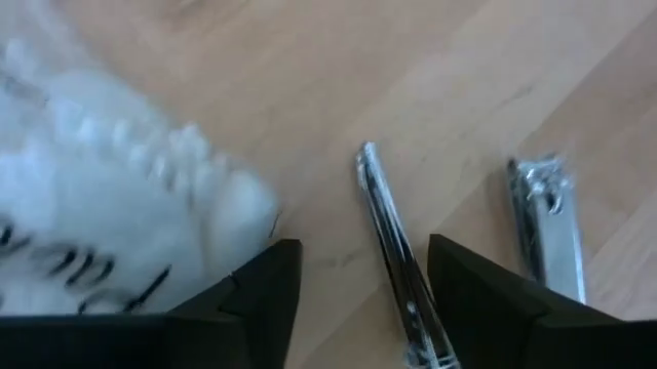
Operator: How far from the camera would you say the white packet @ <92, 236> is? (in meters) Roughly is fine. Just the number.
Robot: 0.09
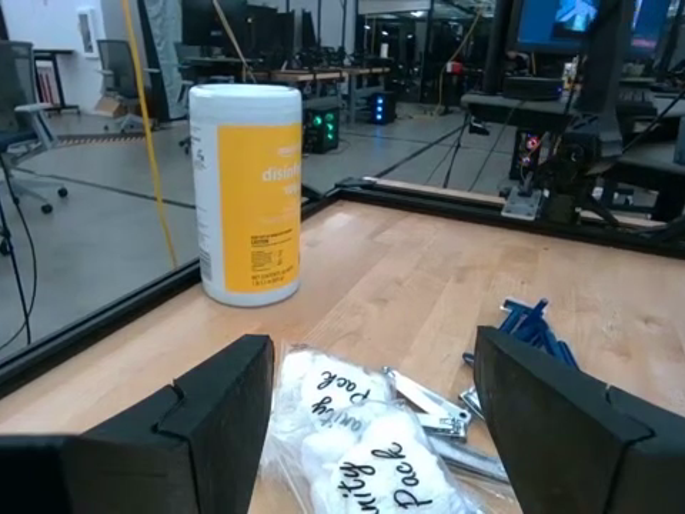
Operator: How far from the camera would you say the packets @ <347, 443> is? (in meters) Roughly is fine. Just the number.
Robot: 0.25
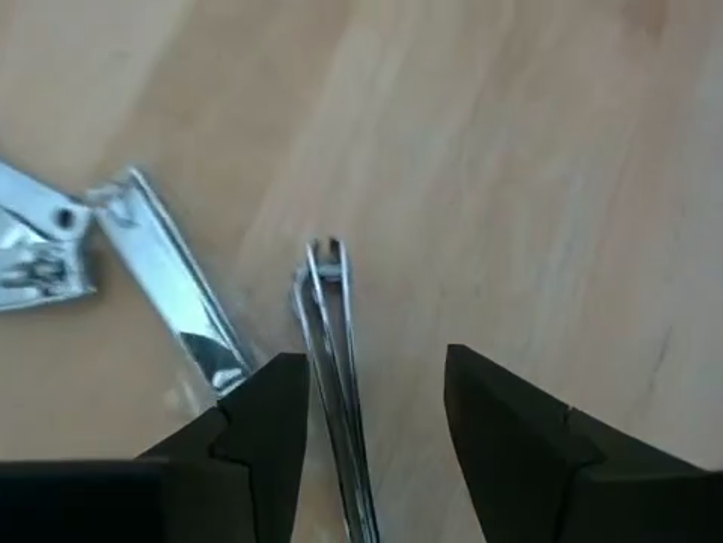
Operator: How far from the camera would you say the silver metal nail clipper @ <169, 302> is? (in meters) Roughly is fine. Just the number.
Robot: 0.12
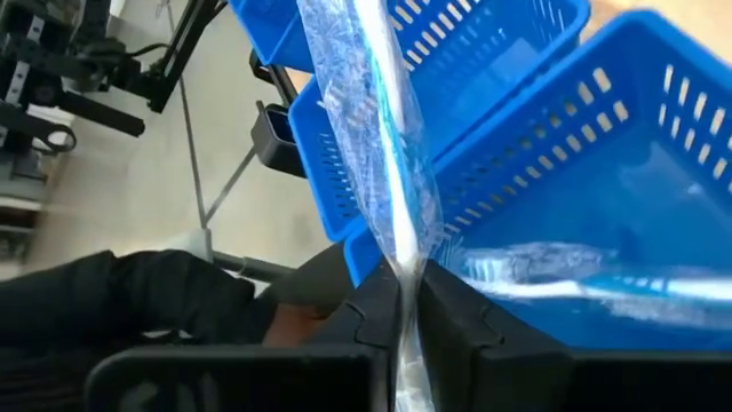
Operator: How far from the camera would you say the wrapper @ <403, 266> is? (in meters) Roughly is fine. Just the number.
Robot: 0.09
